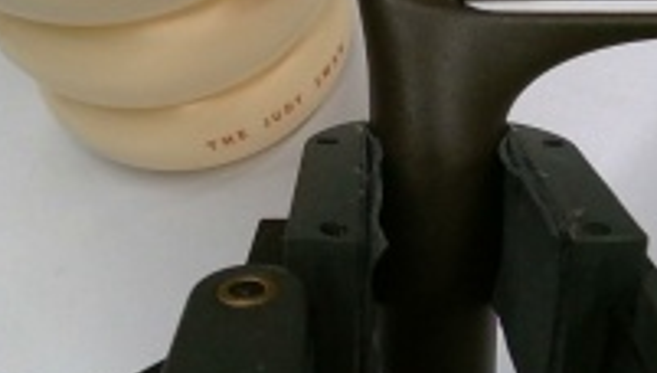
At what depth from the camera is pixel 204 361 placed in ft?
0.21

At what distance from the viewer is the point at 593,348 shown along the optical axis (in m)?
0.08

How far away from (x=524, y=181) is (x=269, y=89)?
127mm

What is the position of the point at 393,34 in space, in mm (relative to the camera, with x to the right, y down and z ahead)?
(8, -19, 88)

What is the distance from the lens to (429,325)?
0.312ft

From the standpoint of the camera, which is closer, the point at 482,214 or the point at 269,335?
the point at 269,335

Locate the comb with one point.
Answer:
(462, 50)

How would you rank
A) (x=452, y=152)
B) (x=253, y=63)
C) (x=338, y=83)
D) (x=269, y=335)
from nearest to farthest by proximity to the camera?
(x=269, y=335) < (x=452, y=152) < (x=253, y=63) < (x=338, y=83)

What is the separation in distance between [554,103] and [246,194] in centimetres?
10.1

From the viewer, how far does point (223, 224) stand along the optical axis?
0.22 meters

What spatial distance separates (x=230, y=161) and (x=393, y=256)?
0.430 feet

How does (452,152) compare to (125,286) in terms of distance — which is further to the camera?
(125,286)

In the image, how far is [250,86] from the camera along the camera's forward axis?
20.1 cm

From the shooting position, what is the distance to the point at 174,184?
0.23 m

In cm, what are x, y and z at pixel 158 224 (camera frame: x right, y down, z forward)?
(-5.1, 1.1, 21.9)

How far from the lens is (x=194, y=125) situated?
203 millimetres

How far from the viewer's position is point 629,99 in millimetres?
219
